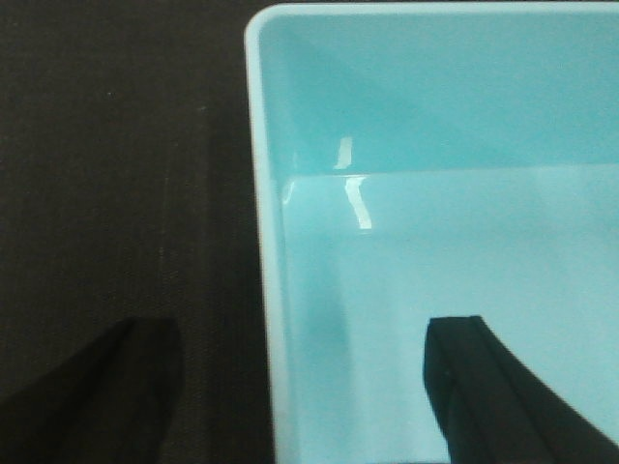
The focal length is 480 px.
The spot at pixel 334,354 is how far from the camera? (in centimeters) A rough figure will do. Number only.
21
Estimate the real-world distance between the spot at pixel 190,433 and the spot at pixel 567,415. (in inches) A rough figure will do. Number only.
6
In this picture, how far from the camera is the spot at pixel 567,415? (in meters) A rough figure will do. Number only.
0.07
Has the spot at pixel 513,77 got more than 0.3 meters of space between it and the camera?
no
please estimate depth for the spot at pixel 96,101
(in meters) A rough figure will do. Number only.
0.25
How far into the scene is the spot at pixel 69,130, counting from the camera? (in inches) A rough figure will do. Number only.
10
